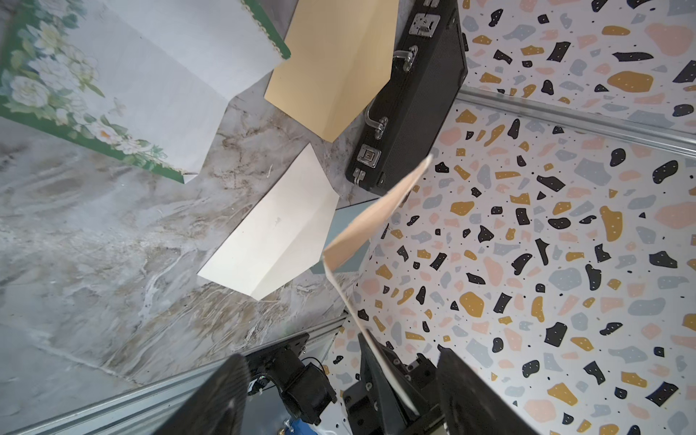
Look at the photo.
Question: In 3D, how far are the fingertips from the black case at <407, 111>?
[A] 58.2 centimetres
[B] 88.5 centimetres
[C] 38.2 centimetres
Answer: C

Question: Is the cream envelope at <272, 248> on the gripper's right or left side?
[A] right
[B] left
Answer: B

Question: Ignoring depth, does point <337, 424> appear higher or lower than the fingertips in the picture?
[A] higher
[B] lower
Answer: B

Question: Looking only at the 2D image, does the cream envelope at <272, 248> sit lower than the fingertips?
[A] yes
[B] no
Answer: B

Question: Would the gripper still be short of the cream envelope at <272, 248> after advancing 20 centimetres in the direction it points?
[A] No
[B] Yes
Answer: B

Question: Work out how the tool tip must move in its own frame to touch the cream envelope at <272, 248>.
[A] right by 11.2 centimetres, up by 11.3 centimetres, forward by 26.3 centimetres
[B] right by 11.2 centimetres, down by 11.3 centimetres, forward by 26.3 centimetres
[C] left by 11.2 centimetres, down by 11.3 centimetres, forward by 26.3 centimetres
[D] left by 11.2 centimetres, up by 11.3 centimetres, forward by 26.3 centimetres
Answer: C

